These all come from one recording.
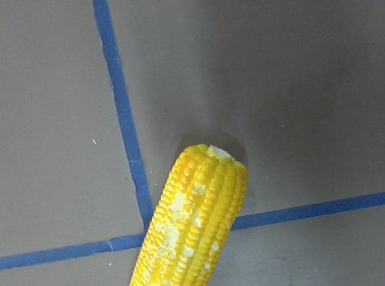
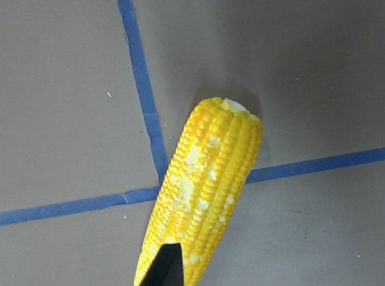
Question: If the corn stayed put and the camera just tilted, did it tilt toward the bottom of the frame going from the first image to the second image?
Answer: yes

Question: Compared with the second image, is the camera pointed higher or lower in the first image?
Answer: higher

